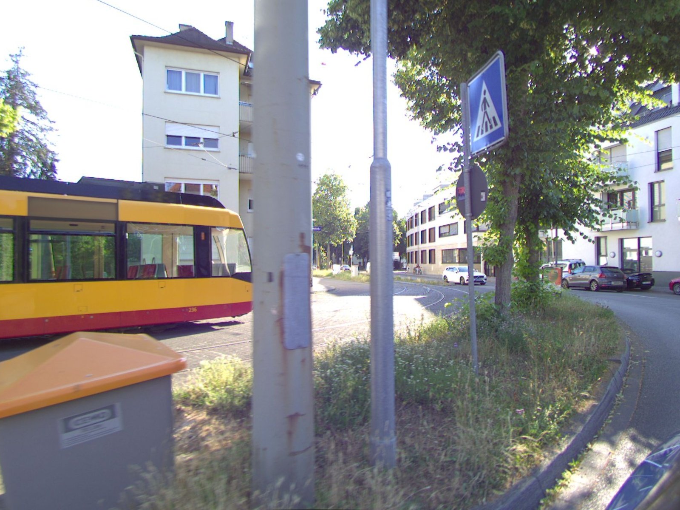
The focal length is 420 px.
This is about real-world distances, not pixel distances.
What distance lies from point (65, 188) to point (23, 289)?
7.04 ft

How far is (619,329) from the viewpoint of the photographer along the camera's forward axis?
8246 mm

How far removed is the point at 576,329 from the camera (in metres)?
7.97

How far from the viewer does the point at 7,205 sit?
7726mm

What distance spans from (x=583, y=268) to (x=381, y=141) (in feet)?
88.2

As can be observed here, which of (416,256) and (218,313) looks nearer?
(218,313)

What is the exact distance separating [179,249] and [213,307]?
2840 mm

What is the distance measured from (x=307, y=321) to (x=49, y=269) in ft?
20.3

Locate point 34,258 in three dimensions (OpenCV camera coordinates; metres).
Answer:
(-5.96, 0.06, 7.94)

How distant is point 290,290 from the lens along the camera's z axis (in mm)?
24669

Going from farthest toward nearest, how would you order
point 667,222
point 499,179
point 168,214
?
point 667,222 → point 168,214 → point 499,179

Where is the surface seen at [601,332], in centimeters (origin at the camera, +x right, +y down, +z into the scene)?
(458, 132, 769)

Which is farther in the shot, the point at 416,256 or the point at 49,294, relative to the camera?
the point at 416,256

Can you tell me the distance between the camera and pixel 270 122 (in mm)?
2211

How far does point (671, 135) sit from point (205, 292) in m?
29.9

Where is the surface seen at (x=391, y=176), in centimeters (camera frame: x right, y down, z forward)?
(35, -52, 290)

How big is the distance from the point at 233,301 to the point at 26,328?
4.45m

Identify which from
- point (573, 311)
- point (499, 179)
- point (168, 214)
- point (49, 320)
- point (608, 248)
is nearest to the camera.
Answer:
point (499, 179)

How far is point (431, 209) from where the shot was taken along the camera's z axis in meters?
62.8

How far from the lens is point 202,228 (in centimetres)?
1037

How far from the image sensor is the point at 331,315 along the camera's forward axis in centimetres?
1296

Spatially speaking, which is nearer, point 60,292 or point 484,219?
point 484,219

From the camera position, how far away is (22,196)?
25.9ft
